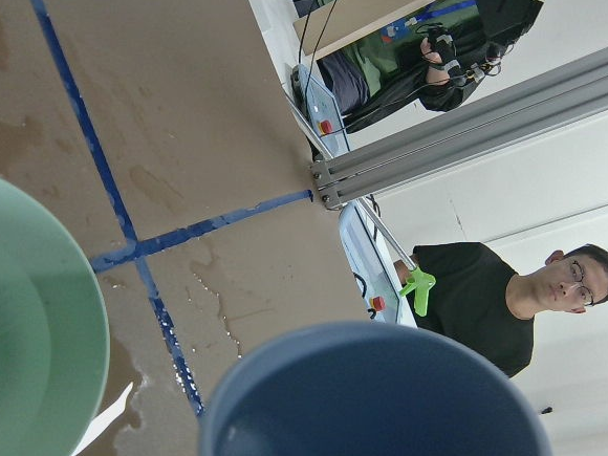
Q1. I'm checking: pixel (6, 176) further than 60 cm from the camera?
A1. No.

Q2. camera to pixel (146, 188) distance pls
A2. 33.7 cm.

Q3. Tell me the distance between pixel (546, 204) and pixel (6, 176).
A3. 249.0 cm.

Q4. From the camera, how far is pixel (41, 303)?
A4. 21.2 cm.

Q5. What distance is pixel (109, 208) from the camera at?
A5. 29.9 cm.

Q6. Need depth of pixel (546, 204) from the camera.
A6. 234.4 cm.

